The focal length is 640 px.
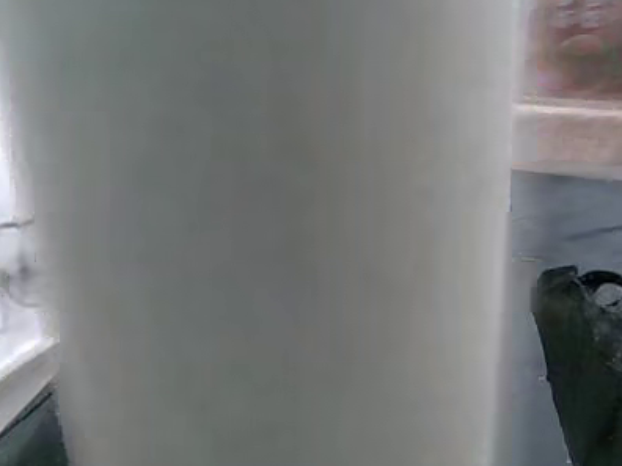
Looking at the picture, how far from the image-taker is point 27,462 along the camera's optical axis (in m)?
0.063

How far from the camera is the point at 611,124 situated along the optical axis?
87.1 centimetres

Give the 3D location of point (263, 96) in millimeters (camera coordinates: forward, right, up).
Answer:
(45, -3, 10)

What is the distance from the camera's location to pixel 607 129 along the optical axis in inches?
34.41

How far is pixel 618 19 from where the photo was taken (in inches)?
37.06

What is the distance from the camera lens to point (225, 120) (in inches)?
1.82

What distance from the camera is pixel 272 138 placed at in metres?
0.047

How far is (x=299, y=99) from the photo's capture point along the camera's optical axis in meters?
0.046

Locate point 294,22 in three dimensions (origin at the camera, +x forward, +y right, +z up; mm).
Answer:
(44, -1, 14)

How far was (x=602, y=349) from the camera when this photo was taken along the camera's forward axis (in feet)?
0.250
